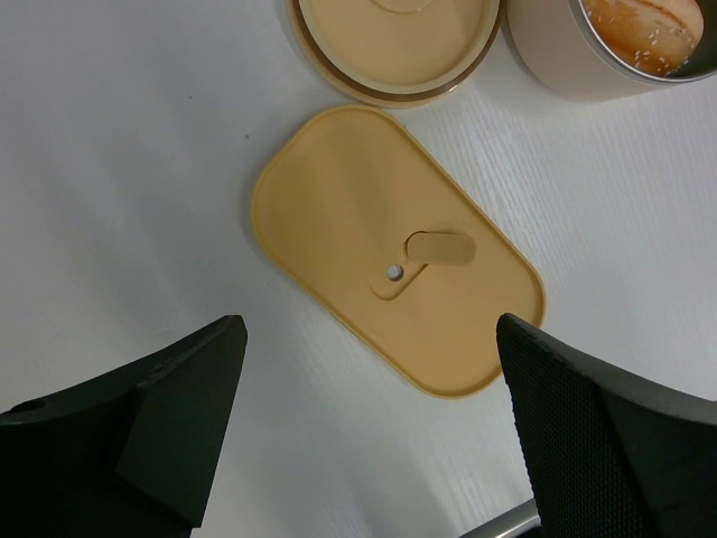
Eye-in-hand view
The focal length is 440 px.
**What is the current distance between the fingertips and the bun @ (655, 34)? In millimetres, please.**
Around 189mm, I'd say.

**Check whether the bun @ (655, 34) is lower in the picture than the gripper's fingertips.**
No.

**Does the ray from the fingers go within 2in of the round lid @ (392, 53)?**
Yes.

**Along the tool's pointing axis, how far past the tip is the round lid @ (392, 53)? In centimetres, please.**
15cm forward.

